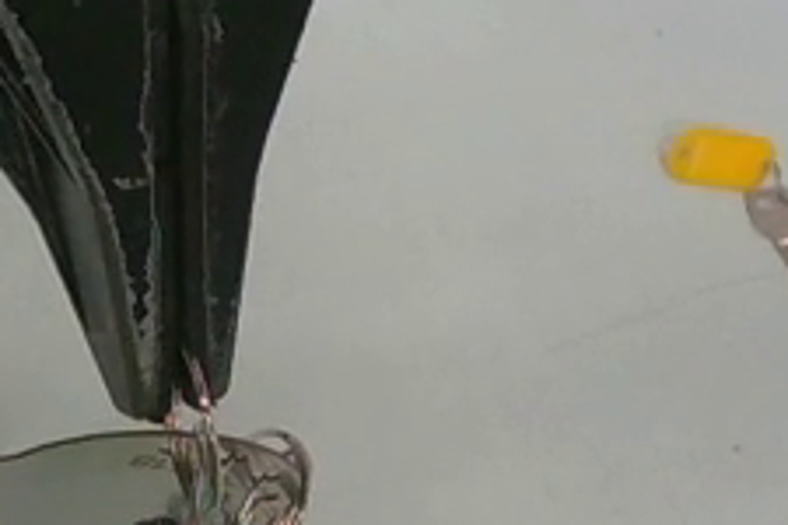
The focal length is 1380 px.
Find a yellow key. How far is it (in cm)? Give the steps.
Position in the image: (709, 159)
Edges: (662, 151), (770, 165)
Span in the image = √((770 - 662)² + (165 - 151)²) = 109 px
Physical span ≈ 4.4 cm
Distance from the camera = focal length · physical span / span in the image = 1380 · 4.4 / 109 = 55.7 cm
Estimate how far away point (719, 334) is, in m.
0.50
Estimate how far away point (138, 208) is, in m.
0.15
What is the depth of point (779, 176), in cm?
54.5
